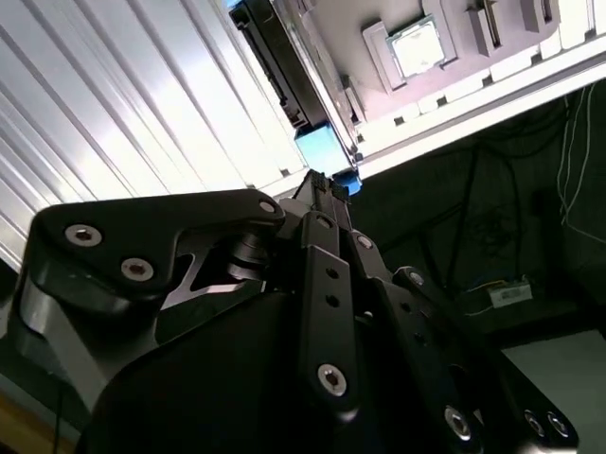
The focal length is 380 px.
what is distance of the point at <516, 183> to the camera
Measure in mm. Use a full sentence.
Along the camera's viewing axis, the point at <516, 183> is 1253 millimetres out.
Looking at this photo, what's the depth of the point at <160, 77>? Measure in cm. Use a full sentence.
The point at <160, 77> has a depth from the camera of 33.6 centimetres.
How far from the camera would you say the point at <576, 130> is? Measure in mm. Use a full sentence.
The range from the camera to the point at <576, 130> is 1158 millimetres.
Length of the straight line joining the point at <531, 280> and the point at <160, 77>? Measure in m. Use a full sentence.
Going straight from the point at <531, 280> to the point at <160, 77> covers 1.563 metres.
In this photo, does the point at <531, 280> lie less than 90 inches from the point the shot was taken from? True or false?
true
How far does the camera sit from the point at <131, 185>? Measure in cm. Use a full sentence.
The camera sees the point at <131, 185> at a depth of 39.9 centimetres.
